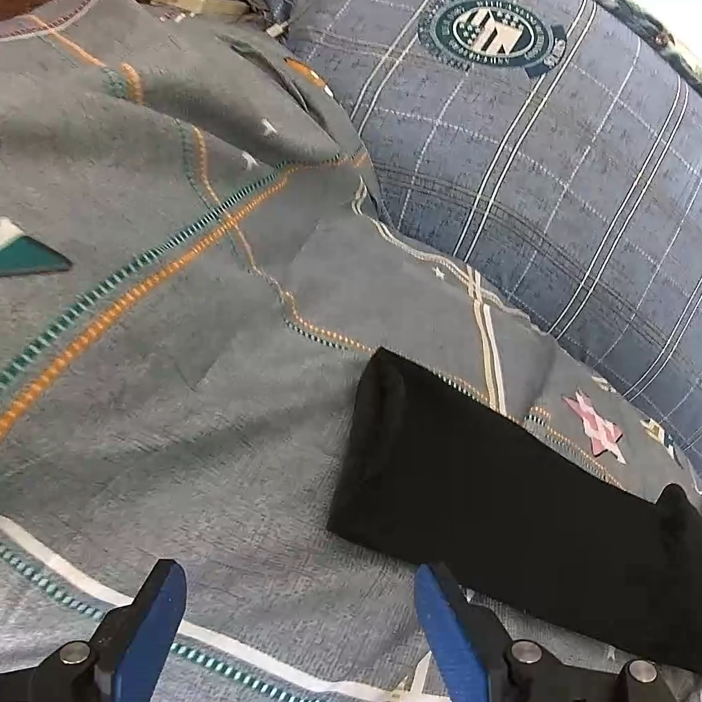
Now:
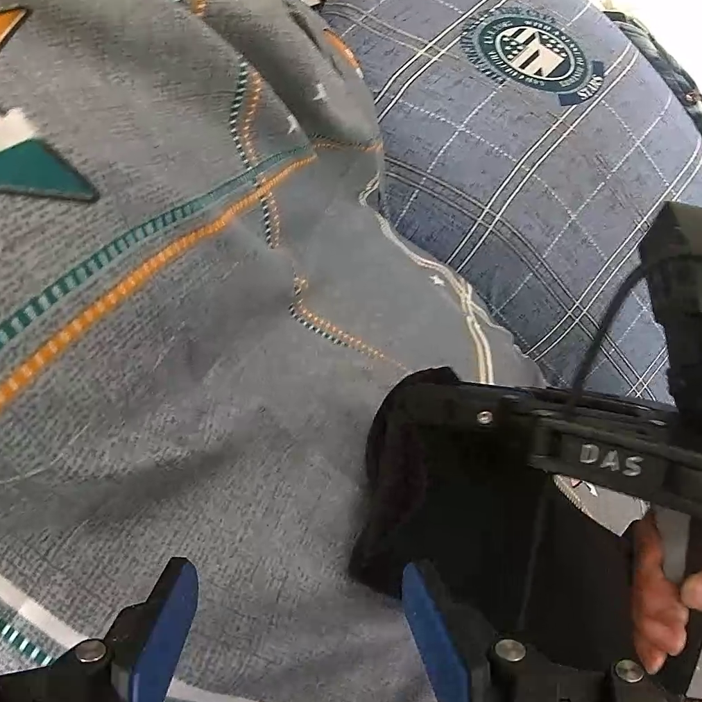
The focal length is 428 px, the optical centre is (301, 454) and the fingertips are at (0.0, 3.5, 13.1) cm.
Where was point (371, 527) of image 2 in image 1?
[343, 488]
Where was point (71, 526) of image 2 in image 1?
[86, 499]
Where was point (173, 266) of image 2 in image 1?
[141, 302]
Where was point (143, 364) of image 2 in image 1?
[127, 376]
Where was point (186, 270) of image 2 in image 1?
[154, 303]
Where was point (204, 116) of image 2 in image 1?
[158, 178]
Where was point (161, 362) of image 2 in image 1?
[145, 373]
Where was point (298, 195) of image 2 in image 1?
[273, 220]
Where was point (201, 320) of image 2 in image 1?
[177, 339]
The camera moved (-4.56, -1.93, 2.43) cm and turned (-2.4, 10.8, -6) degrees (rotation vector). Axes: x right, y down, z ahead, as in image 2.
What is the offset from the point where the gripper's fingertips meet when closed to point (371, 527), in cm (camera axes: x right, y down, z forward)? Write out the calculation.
Match in image 1: (343, 488)
Lens distortion: small
With the camera's turn undone = (343, 488) rotated by (2.4, -10.8, 6) degrees = (259, 470)
Parallax in x = 259 - 371 = -112 px
Pixels from centre = 259 - 301 = -42 px
Depth = (focal length * move right - pixels from centre * move ahead) / parallax = (428 * (-4.56) - (-42) * 2.43) / (-112) = (-1951.68 - (-102.06)) / (-112) = -1849.62 / (-112) = 16.5 cm
Right of the camera = (x - centre x) * depth / focal length = (371 - 301) * 16.5 / 428 = 2.7 cm
Down from the camera = (y - centre y) * depth / focal length = (527 - 454) * 16.5 / 428 = 2.8 cm
Offset = (right, down, depth) - fingertips = (2.7, 2.8, 16.5) - (0.0, 3.5, 13.1) = (2.7, -0.7, 3.4) cm
Between the fingers? no
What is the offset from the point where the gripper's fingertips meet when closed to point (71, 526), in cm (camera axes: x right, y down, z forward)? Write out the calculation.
Match in image 1: (86, 499)
Lens distortion: large, but it mostly cancels out here
With the camera's turn undone = (86, 499) rotated by (2.4, -10.8, 6) degrees = (-29, 455)
Parallax in x = -29 - 71 = -100 px
Pixels from centre = -29 - 301 = -330 px
Depth = (focal length * move right - pixels from centre * move ahead) / parallax = (428 * (-4.56) - (-330) * 2.43) / (-100) = (-1951.68 - (-801.9)) / (-100) = -1149.78 / (-100) = 11.5 cm
Right of the camera ~ -7.0 cm
Down from the camera ~ 2.2 cm
Offset = (right, down, depth) - fingertips = (-7.0, 2.2, 11.5) - (0.0, 3.5, 13.1) = (-7.0, -1.3, -1.6) cm
Between the fingers? no
